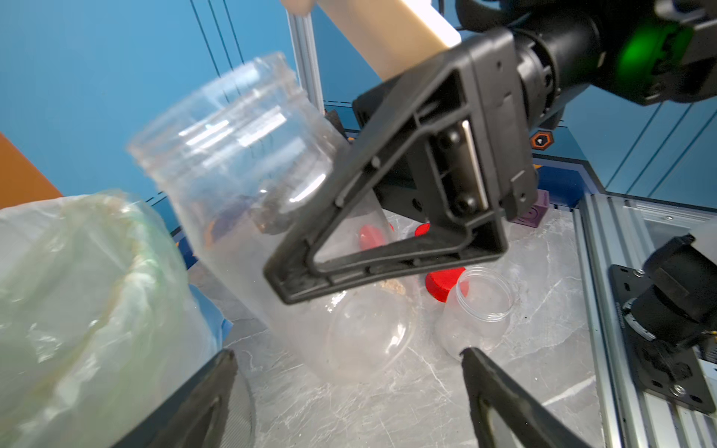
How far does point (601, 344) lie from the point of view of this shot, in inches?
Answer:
14.4 in.
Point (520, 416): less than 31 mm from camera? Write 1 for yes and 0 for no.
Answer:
0
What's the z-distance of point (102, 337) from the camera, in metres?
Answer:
0.125 m.
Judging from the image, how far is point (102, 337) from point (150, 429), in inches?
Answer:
4.0 in.
